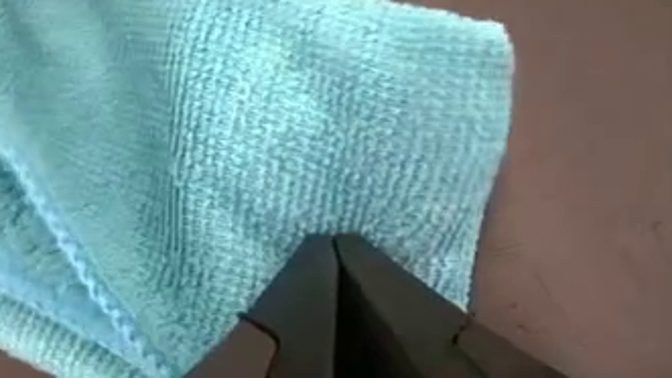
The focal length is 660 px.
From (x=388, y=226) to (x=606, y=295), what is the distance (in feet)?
0.121

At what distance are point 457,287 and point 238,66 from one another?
2.28 inches

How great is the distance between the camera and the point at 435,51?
0.122 m

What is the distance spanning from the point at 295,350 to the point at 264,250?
0.058m

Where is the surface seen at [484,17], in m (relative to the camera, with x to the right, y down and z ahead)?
(0.029, -0.034, 0.131)

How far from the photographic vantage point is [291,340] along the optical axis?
6.9 centimetres

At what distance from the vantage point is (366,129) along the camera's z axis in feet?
0.397

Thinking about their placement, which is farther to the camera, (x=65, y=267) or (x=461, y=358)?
(x=65, y=267)

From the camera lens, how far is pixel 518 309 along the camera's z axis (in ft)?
0.380

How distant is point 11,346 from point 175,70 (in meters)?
0.064

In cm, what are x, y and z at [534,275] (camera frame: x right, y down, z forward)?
(3.3, 1.4, 11.7)

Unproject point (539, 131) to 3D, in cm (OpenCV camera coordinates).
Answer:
(3.6, -1.1, 12.3)

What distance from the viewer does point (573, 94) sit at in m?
0.124

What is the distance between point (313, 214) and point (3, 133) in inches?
2.63

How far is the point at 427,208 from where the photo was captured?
11.8 cm

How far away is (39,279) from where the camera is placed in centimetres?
12.6

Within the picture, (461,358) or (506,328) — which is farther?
(506,328)

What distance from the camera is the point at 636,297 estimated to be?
0.114 metres

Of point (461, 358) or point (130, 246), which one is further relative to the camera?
point (130, 246)

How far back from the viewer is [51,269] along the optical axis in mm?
127

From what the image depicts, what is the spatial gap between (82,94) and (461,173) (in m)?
0.080
